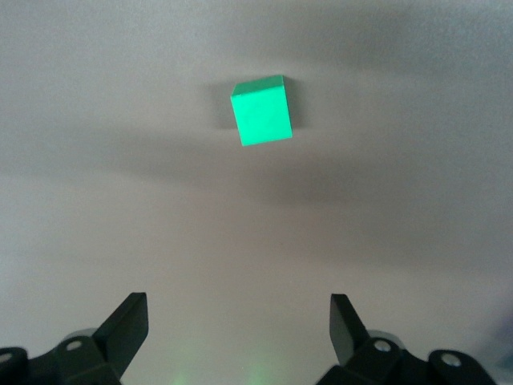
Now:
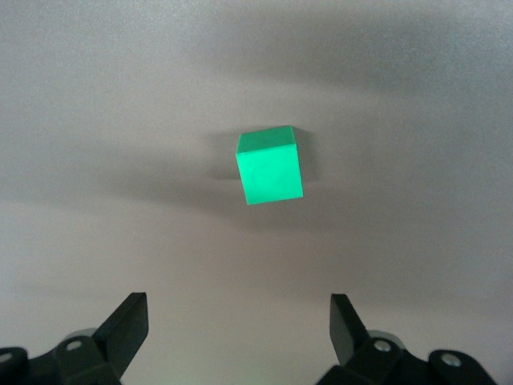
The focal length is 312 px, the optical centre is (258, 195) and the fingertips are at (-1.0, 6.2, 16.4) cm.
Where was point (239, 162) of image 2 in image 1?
[234, 104]
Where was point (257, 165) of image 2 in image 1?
[250, 106]
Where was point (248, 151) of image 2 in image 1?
[241, 94]
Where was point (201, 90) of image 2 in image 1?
[199, 42]
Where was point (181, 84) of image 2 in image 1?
[181, 37]
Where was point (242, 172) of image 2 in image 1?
[237, 113]
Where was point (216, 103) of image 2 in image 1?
[212, 54]
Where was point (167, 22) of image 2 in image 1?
out of view
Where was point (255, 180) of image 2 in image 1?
[249, 122]
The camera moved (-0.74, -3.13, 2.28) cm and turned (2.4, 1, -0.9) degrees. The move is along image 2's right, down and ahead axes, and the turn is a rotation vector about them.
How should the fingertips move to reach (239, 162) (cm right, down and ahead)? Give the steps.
In image 1: (234, 104)
Lens distortion: small
Corrected for the turn = (234, 104) rotated by (-2.4, -1, 0.9) degrees = (230, 117)
Disparity in y = 117 - 162 = -45 px
Pixels from centre = 117 - 195 = -78 px
Depth = (focal length * move down - pixels from centre * move ahead) / disparity = (312 * (-3.13) - (-78) * 2.28) / (-45) = (-976.56 - (-177.84)) / (-45) = -798.72 / (-45) = 17.7 cm
Right of the camera = (x - centre x) * depth / focal length = (239 - 258) * 17.7 / 312 = -1.1 cm
Down from the camera = (y - centre y) * depth / focal length = (162 - 195) * 17.7 / 312 = -1.9 cm
From the fingertips = (right, down, depth) - fingertips = (-1.1, -1.9, 17.7) - (-1.0, 6.2, 16.4) = (-0.1, -8.1, 1.3) cm
Would the fingertips close on that exact spot? no
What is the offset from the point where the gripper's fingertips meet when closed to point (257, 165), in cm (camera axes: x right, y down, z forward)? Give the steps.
In image 1: (250, 106)
Lens distortion: small
Corrected for the turn = (250, 106) rotated by (-2.4, -1, 0.9) degrees = (246, 120)
Disparity in y = 120 - 165 = -45 px
Pixels from centre = 120 - 195 = -75 px
Depth = (focal length * move down - pixels from centre * move ahead) / disparity = (312 * (-3.13) - (-75) * 2.28) / (-45) = (-976.56 - (-171)) / (-45) = -805.56 / (-45) = 17.9 cm
Right of the camera = (x - centre x) * depth / focal length = (257 - 258) * 17.9 / 312 = -0.1 cm
Down from the camera = (y - centre y) * depth / focal length = (165 - 195) * 17.9 / 312 = -1.7 cm
From the fingertips = (right, down, depth) - fingertips = (-0.1, -1.7, 17.9) - (-1.0, 6.2, 16.4) = (0.9, -7.9, 1.5) cm
Would the fingertips close on that exact spot? no
